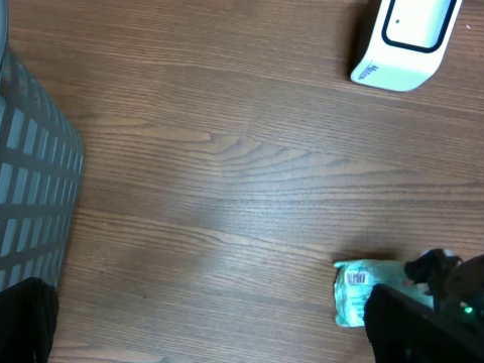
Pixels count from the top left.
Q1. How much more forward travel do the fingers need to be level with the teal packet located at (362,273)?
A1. 9.4 in

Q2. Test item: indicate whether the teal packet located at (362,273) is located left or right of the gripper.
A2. right

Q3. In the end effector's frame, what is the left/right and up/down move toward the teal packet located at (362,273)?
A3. right 7.4 in, down 8.0 in

